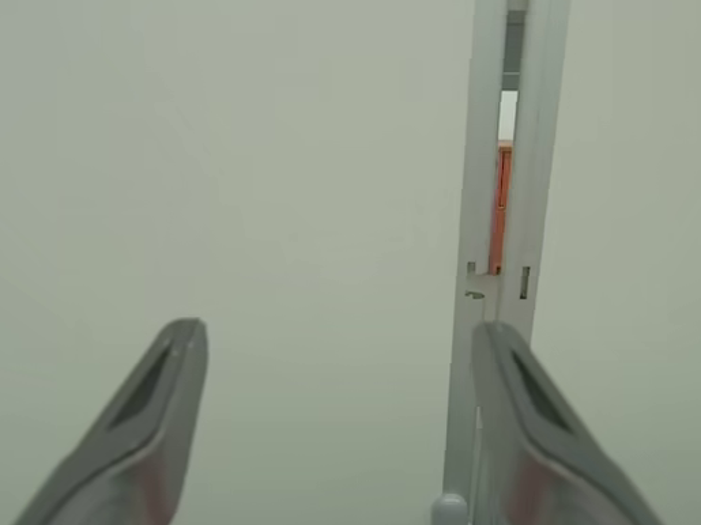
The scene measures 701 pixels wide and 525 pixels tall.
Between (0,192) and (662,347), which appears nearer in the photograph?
(0,192)

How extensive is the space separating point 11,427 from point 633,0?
737 millimetres

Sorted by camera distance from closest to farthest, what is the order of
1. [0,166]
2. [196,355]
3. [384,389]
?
1. [196,355]
2. [0,166]
3. [384,389]

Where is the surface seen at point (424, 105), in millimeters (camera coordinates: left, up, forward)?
(-69, 146, 638)

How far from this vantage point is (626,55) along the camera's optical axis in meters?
0.636

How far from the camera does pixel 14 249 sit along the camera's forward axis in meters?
0.632

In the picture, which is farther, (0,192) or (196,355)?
(0,192)

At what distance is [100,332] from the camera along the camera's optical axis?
656 mm

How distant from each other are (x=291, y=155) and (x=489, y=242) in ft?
0.696

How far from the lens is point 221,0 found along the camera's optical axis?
60.4 centimetres

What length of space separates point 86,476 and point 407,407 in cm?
64.8

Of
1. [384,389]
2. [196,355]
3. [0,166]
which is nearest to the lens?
[196,355]

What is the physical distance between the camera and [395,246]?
66.4 centimetres

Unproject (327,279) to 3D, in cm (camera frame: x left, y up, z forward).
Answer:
(2.3, -1.8, 66.5)

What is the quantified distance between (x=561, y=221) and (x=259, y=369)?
1.101 ft

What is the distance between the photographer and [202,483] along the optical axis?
69.3 centimetres

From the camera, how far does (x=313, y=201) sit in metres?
0.648

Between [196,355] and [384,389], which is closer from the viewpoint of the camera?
[196,355]

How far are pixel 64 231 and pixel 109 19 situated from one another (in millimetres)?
200

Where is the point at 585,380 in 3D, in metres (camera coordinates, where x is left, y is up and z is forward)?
(-0.246, -0.124, 0.698)

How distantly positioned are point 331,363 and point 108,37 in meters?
0.376

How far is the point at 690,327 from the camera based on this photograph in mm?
695

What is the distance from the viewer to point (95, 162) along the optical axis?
2.043 feet
